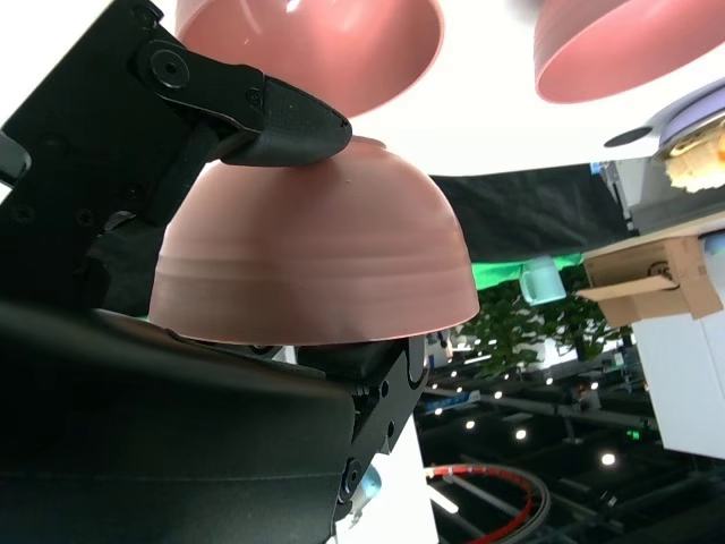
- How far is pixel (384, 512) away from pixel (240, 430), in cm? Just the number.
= 202.4
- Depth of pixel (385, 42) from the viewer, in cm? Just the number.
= 23.3
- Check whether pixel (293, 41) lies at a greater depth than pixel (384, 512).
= No.
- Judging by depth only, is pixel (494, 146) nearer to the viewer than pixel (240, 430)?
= No.
